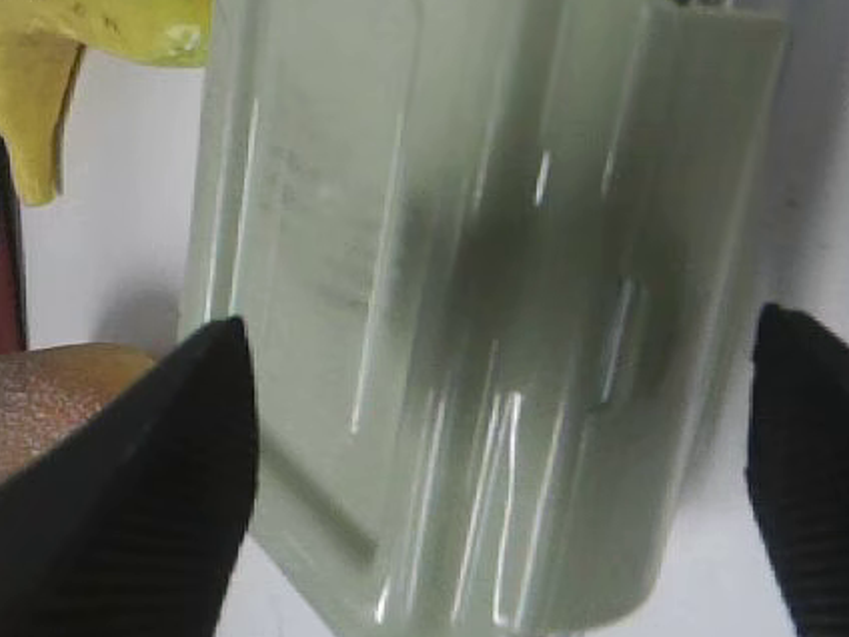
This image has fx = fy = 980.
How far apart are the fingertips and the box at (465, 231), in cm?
The box at (465, 231) is 1.9 centimetres away.
